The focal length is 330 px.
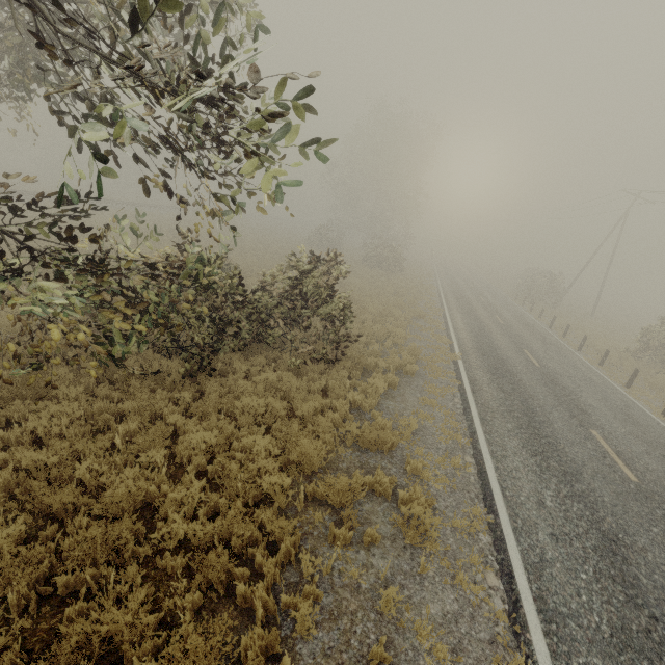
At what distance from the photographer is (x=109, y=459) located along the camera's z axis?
5.79 meters

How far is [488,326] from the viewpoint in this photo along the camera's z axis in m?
20.1

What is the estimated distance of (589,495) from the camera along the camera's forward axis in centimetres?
729

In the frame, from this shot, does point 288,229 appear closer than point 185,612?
No

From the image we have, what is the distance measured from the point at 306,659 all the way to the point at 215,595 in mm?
1349

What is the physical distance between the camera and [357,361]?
11.1 meters

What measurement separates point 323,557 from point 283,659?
1.47m

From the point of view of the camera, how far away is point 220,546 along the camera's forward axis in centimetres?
471

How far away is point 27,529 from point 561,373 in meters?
17.6

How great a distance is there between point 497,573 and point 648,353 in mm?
23555

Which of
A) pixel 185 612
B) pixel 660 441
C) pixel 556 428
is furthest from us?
pixel 660 441

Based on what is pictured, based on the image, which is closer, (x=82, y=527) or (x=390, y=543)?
(x=82, y=527)

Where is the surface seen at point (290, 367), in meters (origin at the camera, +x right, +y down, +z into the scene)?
(-1.30, 1.07, 10.24)

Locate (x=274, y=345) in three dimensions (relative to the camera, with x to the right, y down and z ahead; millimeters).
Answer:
(-1953, 440, 11258)

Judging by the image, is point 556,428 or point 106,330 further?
point 556,428

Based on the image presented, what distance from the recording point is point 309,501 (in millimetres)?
5988

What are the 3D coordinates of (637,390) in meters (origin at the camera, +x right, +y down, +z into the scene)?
(14.17, 2.68, 15.45)

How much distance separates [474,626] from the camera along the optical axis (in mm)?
4570

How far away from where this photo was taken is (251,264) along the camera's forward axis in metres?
22.7

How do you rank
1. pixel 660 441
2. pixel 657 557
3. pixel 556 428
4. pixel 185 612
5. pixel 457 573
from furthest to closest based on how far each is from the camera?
pixel 660 441, pixel 556 428, pixel 657 557, pixel 457 573, pixel 185 612

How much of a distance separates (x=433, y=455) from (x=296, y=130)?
744 cm
